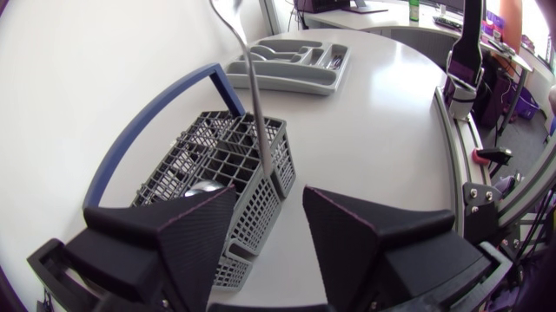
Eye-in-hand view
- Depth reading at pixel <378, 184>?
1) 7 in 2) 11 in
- 2
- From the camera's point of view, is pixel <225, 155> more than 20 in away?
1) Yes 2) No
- 2
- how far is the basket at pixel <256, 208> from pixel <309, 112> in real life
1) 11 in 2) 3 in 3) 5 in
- 1
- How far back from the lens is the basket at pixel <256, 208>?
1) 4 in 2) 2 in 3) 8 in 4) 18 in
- 3
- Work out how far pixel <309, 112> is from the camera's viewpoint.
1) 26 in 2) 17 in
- 2
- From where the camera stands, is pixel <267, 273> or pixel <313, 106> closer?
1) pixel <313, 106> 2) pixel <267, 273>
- 2
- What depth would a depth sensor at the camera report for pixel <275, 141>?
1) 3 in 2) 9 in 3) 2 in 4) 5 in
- 2
